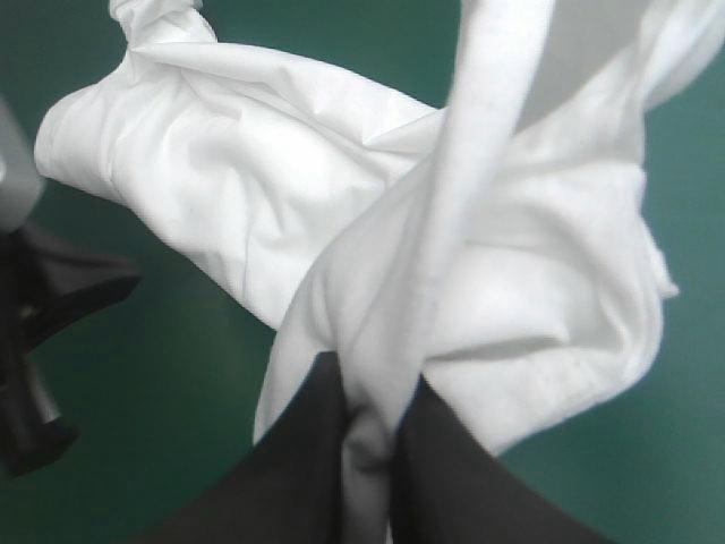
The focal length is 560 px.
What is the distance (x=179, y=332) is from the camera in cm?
36.5

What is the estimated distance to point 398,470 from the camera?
9.1cm

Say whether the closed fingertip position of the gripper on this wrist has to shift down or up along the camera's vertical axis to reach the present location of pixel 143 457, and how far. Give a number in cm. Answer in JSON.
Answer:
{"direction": "down", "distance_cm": 10.2}

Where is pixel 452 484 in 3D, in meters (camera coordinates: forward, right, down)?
(0.072, 0.012, 0.031)

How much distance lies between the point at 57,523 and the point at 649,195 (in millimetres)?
412

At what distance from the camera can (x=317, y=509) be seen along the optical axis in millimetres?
66

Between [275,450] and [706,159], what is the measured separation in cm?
26.3

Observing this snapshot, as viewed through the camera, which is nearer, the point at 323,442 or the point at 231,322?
the point at 323,442

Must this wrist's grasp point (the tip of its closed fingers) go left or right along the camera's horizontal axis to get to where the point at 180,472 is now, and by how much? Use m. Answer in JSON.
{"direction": "left", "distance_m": 0.112}

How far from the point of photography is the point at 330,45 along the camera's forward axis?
366 mm

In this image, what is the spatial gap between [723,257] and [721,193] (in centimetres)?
3.0

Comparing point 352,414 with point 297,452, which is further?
point 352,414

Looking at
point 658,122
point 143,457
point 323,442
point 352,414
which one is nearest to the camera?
point 323,442

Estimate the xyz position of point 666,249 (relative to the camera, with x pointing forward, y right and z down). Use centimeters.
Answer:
(26.3, 14.2, 0.2)

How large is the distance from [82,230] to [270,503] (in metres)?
0.402

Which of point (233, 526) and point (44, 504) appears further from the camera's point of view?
point (44, 504)

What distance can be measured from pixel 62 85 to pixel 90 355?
0.221m

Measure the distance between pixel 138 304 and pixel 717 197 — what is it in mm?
344

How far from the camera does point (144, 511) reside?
0.349 metres

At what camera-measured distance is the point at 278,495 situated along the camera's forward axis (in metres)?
0.068

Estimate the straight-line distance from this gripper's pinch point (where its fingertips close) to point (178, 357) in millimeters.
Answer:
270

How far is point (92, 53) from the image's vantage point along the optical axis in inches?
17.73

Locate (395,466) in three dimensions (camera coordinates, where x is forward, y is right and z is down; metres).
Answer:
(0.094, 0.006, 0.037)

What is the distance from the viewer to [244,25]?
0.396 meters

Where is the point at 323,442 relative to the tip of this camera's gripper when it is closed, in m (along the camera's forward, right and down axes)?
(-0.040, -0.007, -0.003)

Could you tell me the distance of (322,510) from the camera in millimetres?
67

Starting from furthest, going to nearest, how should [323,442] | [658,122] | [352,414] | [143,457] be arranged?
[143,457], [658,122], [352,414], [323,442]
